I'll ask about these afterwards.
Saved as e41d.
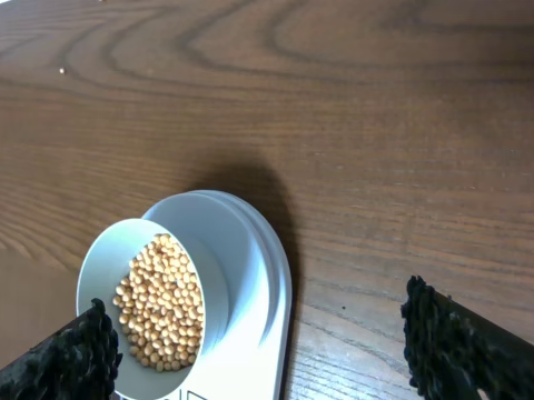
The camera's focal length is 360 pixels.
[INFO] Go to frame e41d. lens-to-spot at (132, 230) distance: 0.257 m.
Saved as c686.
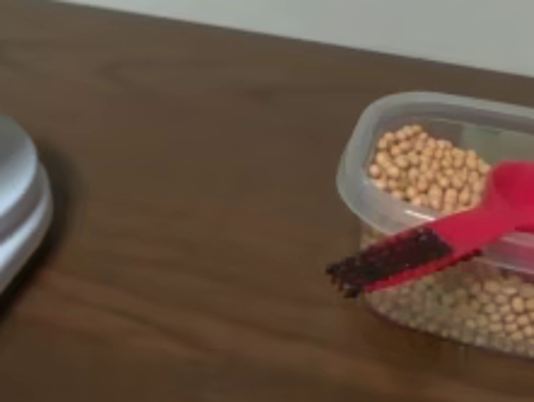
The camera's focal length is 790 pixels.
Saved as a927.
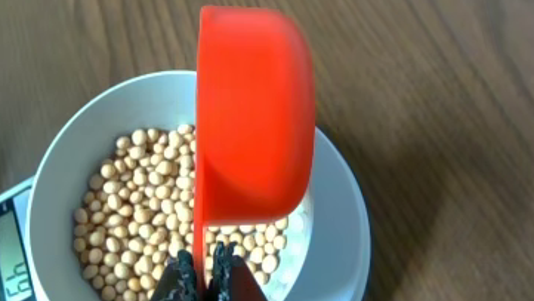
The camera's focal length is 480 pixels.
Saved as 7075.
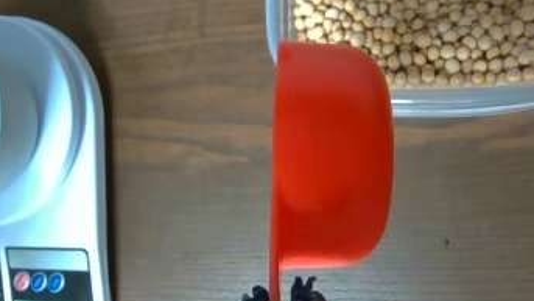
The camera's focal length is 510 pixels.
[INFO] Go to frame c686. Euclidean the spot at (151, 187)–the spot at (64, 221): 0.052 m.
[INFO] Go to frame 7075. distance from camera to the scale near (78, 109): 0.327 m.
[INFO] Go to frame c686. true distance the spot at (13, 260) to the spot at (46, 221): 0.034 m.
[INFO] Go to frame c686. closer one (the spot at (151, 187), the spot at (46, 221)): The spot at (46, 221).
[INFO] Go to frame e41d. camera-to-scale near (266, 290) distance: 0.245 m.
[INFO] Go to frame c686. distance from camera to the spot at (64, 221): 0.407 m.
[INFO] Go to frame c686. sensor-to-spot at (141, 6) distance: 0.641 m.
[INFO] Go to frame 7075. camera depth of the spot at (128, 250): 0.348 m.
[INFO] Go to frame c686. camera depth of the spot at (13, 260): 0.348 m.
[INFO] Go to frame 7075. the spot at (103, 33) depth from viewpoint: 0.359 m.
